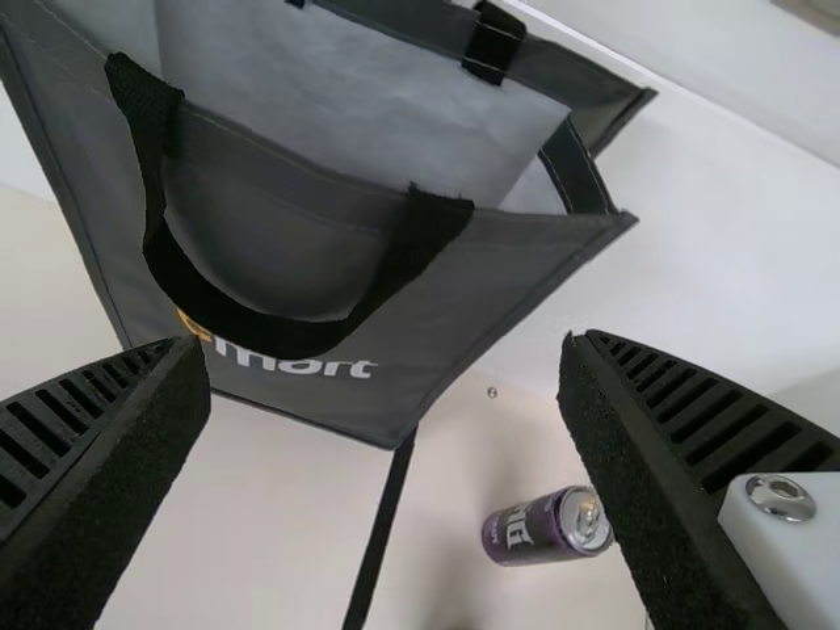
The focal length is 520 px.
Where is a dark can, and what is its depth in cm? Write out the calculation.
Position in the image: (565, 525)
Edges: (535, 500), (555, 561)
Size in pixels = √((555 − 535)² + (561 − 500)²) = 64 px
Actual size ≈ 5.3 cm
Depth = focal length × actual size / size in pixels = 520 × 5.3 / 64 = 43.1 cm
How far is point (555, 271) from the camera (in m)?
0.264
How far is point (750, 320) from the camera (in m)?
0.452
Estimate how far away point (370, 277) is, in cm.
25.1
